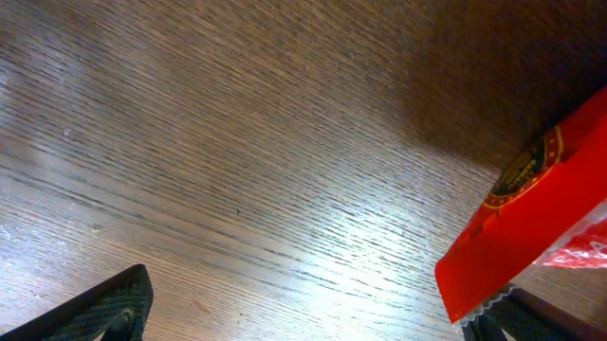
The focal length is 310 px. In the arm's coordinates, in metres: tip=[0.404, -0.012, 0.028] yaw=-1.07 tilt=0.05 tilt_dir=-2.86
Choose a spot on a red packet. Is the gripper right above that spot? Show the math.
Red packet: pixel (538, 222)
Going straight down, the gripper lands at: (303, 207)
Offset right in the picture: about 0.057 m
Offset up in the picture: about 0.031 m (as if seen from straight overhead; perspective puts the point's pixel below the landing spot)
Picture right, in the arm's axes = (cos(yaw), sin(yaw)) = (cos(-1.07), sin(-1.07)) = (0.480, -0.877)
Picture up, in the arm's axes = (-sin(yaw), cos(yaw)) = (0.877, 0.480)
Move = offset right * picture right + offset up * picture up = 0.057 * (0.480, -0.877) + 0.031 * (0.877, 0.480) = (0.055, -0.035) m
New position = tip + move = (0.404, -0.012) + (0.055, -0.035) = (0.459, -0.047) m
Length of the move = sqrt(0.055^2 + (-0.035)^2) = 0.065 m
Lined up (within 0.02 m)? 0.065 >= 0.02, so no
